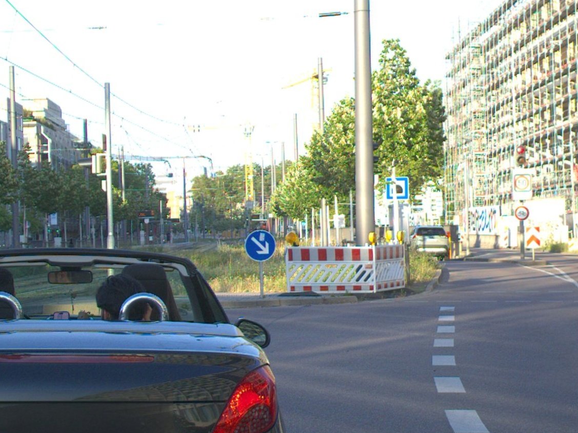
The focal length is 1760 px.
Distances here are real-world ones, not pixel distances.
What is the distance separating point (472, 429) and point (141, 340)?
6.85 metres

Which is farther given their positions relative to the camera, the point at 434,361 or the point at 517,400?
the point at 434,361

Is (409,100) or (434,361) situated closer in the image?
(434,361)

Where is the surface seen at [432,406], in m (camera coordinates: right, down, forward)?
(1.22, 1.61, 14.99)

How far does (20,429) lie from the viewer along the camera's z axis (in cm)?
617

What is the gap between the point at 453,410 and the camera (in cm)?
1459

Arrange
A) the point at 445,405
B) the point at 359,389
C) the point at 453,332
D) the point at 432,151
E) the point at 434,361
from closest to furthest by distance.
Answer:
the point at 445,405
the point at 359,389
the point at 434,361
the point at 453,332
the point at 432,151

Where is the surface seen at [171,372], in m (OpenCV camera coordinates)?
(-0.43, 0.56, 6.34)

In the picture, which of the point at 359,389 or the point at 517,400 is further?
the point at 359,389

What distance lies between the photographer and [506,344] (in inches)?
900

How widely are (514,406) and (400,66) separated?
2705 centimetres

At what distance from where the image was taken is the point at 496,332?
2495cm

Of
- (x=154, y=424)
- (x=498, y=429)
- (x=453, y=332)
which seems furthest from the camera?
(x=453, y=332)

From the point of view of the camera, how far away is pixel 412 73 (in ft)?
136

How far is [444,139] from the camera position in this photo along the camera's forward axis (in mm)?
41162

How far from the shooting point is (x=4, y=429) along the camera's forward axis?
6064mm

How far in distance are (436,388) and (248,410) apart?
10.5m

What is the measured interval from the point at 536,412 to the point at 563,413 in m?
0.23

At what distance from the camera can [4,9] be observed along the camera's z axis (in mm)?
37584

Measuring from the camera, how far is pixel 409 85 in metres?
41.1

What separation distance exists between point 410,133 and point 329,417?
2739 cm

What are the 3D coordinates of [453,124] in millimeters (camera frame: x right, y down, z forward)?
(3901, -2172, 41567)

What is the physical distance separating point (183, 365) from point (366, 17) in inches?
1214
